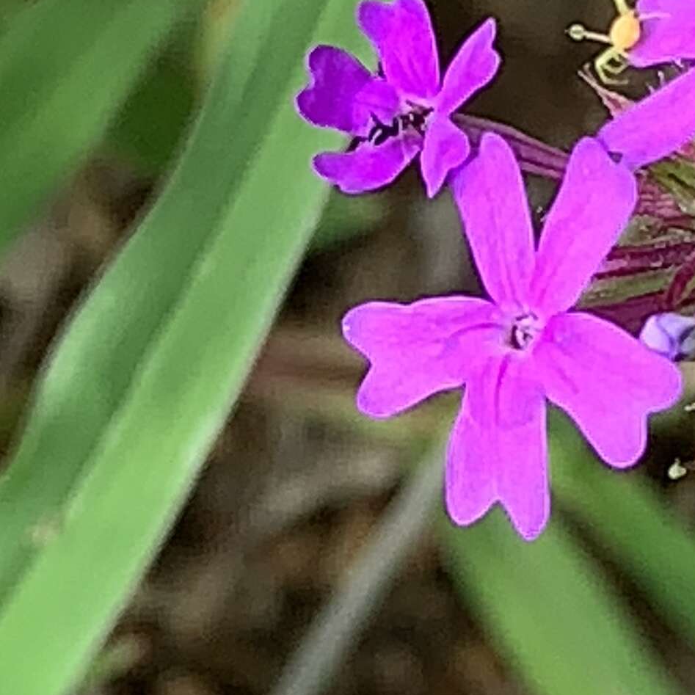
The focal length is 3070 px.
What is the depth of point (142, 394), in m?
0.18
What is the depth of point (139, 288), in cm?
18.0
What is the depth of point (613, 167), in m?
0.11
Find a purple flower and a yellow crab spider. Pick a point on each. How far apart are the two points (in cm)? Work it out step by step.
Purple flower: at (520, 337), depth ≈ 11.6 cm
Yellow crab spider: at (616, 32), depth ≈ 12.7 cm
Gap across the image ≈ 1.3 cm
Depth gap = 12.7 - 11.6 = 1.1 cm
Total distance = sqrt(gap across the image^2 + depth gap^2) = sqrt(1.3^2 + 1.1^2) = 1.7 cm
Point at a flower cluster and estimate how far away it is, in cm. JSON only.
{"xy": [616, 191], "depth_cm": 11.4}
